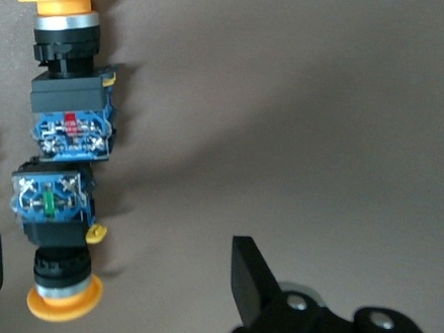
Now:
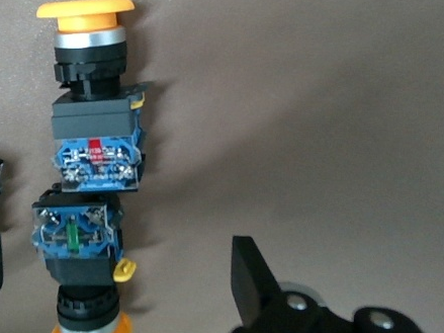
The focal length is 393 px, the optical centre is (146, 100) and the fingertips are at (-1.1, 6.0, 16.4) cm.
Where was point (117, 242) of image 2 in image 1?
[89, 208]
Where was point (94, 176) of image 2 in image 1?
[69, 147]
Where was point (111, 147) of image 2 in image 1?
[85, 120]
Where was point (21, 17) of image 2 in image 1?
[3, 2]
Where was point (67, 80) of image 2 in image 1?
[45, 59]
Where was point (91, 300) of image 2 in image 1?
[65, 260]
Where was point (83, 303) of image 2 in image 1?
[58, 263]
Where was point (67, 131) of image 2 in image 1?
[44, 105]
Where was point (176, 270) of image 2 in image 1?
[144, 236]
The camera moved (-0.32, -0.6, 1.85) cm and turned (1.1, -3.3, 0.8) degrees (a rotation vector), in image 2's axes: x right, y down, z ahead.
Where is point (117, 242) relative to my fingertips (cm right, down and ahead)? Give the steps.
In image 1: (89, 208)
Lens distortion: small
Corrected for the turn = (89, 208) rotated by (-1.1, 3.3, -0.8) degrees = (113, 216)
Shift in y = 216 - 242 = -26 px
Pixels from centre = 216 - 100 = 116 px
Depth = (focal length · move down - pixels from centre · move ahead) / shift = (393 · (-0.6) - 116 · 1.85) / (-26) = (-235.8 - 214.6) / (-26) = -450.4 / (-26) = 17.3 cm
Right of the camera = (x - centre x) · depth / focal length = (117 - 146) · 17.3 / 393 = -1.3 cm
Down from the camera = (y - centre y) · depth / focal length = (242 - 100) · 17.3 / 393 = 6.3 cm
Offset = (right, down, depth) - fingertips = (-1.3, 6.3, 17.3) - (-1.1, 6.0, 16.4) = (-0.2, 0.3, 0.9) cm
Would closing now pinch that exact spot? maybe
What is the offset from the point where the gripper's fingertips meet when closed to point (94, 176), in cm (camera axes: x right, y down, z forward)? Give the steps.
In image 1: (69, 147)
Lens distortion: small
Corrected for the turn = (69, 147) rotated by (-1.1, 3.3, -0.8) degrees = (93, 155)
Shift in y = 155 - 176 = -21 px
Pixels from centre = 155 - 100 = 55 px
Depth = (focal length · move down - pixels from centre · move ahead) / shift = (393 · (-0.6) - 55 · 1.85) / (-21) = (-235.8 - 101.75) / (-21) = -337.55 / (-21) = 16.1 cm
Right of the camera = (x - centre x) · depth / focal length = (94 - 146) · 16.1 / 393 = -2.1 cm
Down from the camera = (y - centre y) · depth / focal length = (176 - 100) · 16.1 / 393 = 3.1 cm
Offset = (right, down, depth) - fingertips = (-2.1, 3.1, 16.1) - (-1.1, 6.0, 16.4) = (-1.0, -2.9, -0.3) cm
Would closing now pinch that exact spot? no
